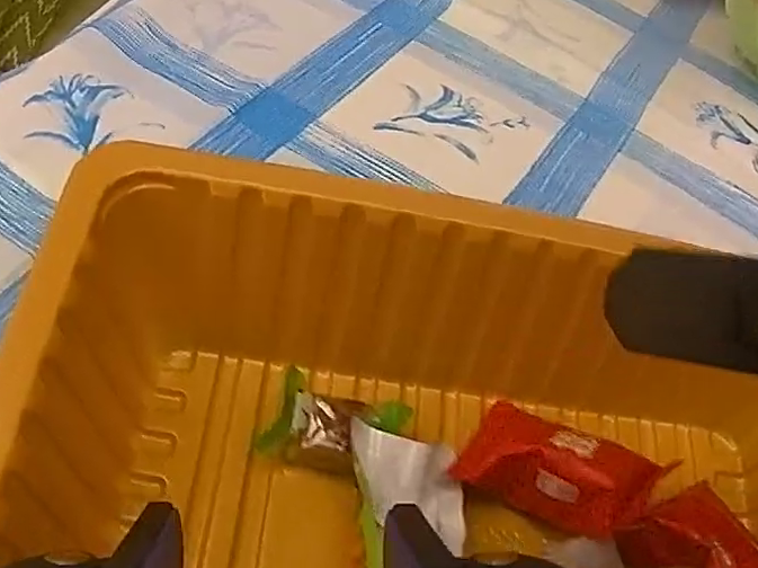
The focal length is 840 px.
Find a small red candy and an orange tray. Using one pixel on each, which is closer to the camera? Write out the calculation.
Small red candy: at (561, 476), depth ≈ 23.9 cm
Orange tray: at (185, 277), depth ≈ 26.7 cm
Depths: 23.9 < 26.7
Answer: small red candy
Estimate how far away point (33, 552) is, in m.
0.198
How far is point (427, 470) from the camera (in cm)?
24.3
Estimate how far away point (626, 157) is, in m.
0.374
